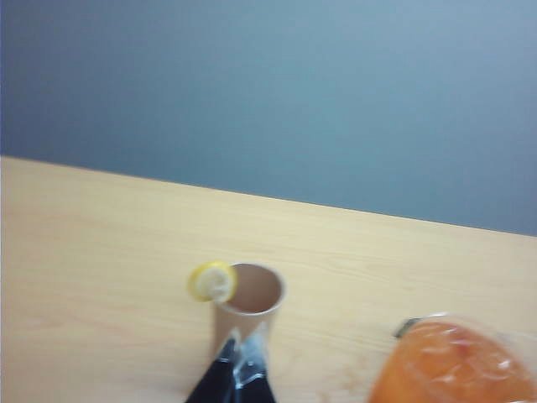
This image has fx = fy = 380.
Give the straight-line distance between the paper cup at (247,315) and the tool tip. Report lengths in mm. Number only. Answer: 254
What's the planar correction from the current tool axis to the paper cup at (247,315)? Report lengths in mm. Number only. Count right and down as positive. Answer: (-17, 174)
